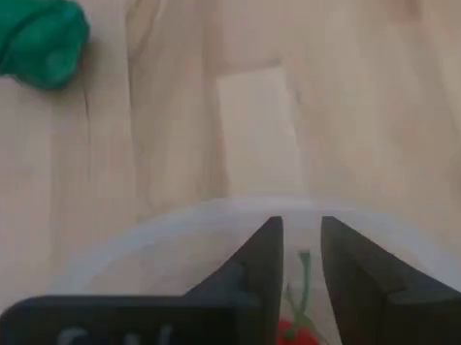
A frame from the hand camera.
Which is the shorter reach from the fingertips, the green pepper at pixel <26, 40> or the green stem at pixel <305, 283>?
The green stem.
